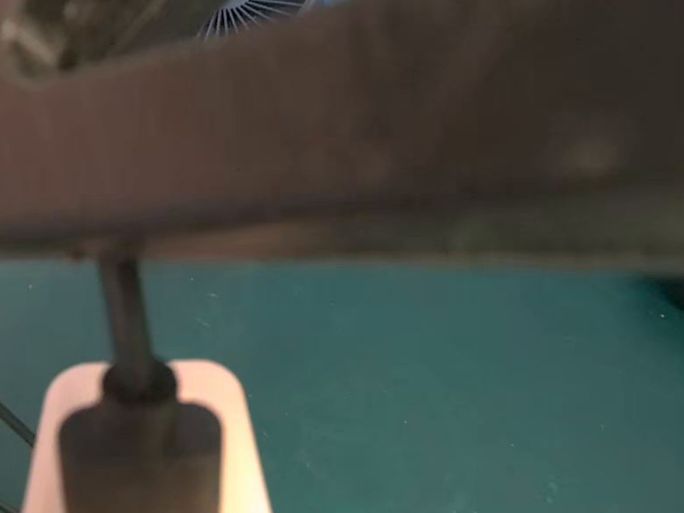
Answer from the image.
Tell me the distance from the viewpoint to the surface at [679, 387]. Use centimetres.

about 38.7 centimetres

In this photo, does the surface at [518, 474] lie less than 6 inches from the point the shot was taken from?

no

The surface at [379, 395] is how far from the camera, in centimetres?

about 33.3 centimetres

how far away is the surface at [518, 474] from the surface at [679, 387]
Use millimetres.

about 113 millimetres

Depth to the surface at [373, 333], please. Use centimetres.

about 35.7 centimetres

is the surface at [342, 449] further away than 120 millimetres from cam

yes

